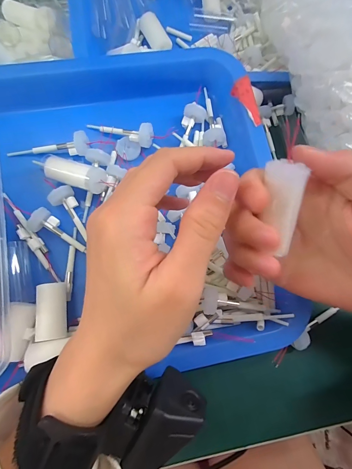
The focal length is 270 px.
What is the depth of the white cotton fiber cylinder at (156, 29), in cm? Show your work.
Edges: (144, 13), (166, 50)
Actual span ≈ 4.5 cm
Apparent span = √((166 − 144)² + (50 − 13)²) = 43 px
Distance from the camera = focal length × actual span ÷ apparent span = 270 × 4.5 ÷ 43 = 28.3 cm
